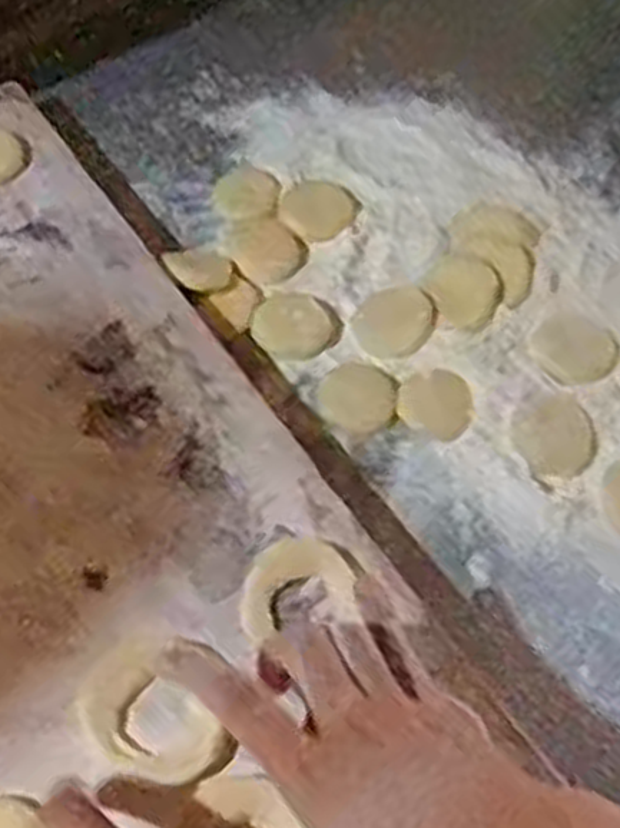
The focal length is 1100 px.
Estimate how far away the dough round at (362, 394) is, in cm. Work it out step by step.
Endpoints: (315, 397), (397, 397)
True size ≈ 4.7 cm
Apparent size = 397 − 315 = 82 px
Distance from the camera = focal length × true size ÷ apparent size = 1100 × 4.7 ÷ 82 = 63.0 cm
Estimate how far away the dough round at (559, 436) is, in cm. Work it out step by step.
Endpoints: (510, 437), (597, 437)
True size ≈ 4.8 cm
Apparent size = 597 − 510 = 87 px
Distance from the camera = focal length × true size ÷ apparent size = 1100 × 4.8 ÷ 87 = 60.7 cm
